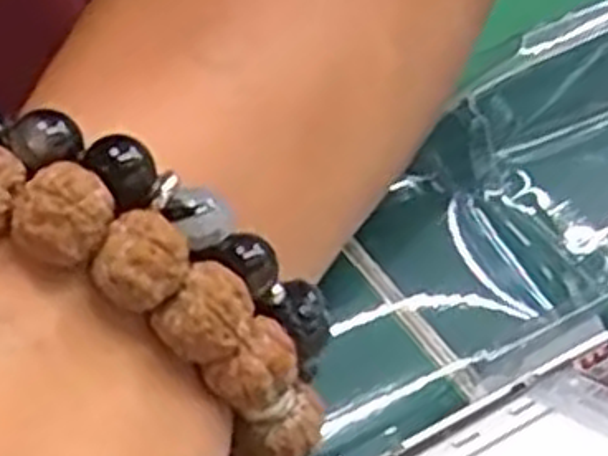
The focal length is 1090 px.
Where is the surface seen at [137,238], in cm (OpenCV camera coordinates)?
(-2.0, 0.1, 13.3)

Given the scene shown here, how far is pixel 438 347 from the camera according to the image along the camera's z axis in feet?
0.74

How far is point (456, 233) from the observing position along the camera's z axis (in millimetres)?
250

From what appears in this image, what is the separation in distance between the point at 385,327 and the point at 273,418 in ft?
0.26

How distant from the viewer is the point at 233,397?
5.71 inches

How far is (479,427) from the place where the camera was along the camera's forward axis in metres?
0.19

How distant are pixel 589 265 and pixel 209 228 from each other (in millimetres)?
117

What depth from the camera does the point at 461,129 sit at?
9.59 inches

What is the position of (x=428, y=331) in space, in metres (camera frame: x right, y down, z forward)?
(0.027, 0.022, 0.230)

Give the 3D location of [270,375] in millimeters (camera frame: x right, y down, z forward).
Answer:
(-5, 20, 144)

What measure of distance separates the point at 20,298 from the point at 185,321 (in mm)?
20

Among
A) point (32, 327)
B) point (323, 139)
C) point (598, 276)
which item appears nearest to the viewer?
point (32, 327)

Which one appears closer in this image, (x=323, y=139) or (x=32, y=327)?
(x=32, y=327)

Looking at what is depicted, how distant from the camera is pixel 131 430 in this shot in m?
0.13

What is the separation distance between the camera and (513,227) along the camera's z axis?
0.24 meters

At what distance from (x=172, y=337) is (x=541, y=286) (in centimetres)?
11.8

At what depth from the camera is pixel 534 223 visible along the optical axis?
0.24m

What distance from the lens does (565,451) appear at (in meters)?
0.18

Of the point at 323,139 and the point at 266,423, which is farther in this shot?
the point at 323,139

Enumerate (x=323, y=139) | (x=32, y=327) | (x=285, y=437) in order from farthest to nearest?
(x=323, y=139)
(x=285, y=437)
(x=32, y=327)

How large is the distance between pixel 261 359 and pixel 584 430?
6.7 centimetres
